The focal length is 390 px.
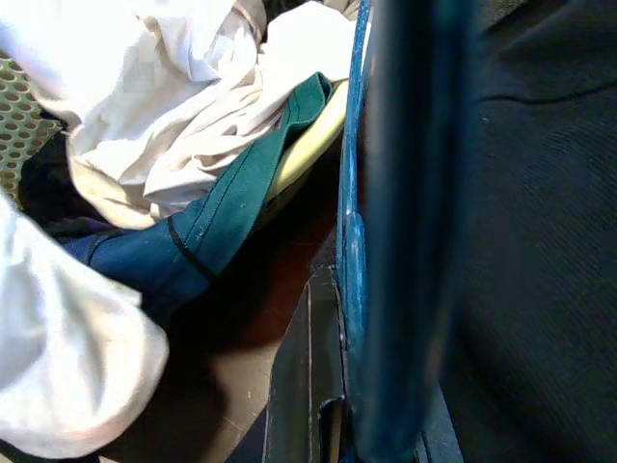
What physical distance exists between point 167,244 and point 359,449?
138mm

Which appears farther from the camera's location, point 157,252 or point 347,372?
point 157,252

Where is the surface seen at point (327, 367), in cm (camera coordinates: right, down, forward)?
(0.3, 2.4, 6.7)

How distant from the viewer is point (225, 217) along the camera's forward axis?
17.9cm

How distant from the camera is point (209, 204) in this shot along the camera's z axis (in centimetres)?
18.2

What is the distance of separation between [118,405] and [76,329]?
3.2 centimetres

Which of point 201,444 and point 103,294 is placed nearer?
point 103,294

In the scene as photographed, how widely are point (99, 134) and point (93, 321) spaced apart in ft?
0.449

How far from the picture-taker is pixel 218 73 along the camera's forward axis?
9.15 inches

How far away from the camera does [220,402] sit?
226 millimetres

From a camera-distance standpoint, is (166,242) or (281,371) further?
(166,242)

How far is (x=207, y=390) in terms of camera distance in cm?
23.0

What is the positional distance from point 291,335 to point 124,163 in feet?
0.634

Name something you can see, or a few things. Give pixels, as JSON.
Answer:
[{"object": "blue hanger", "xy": [405, 193]}]

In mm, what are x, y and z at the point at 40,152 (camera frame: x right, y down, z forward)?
(-190, -52, 275)

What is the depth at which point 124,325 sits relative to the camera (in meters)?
0.148

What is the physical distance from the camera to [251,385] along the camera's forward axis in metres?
0.226

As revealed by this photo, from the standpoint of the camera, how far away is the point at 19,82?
0.929 feet
